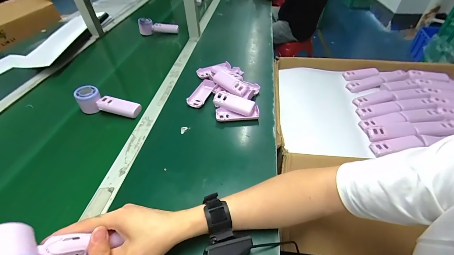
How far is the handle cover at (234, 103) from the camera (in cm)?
55.9
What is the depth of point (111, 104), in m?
0.540
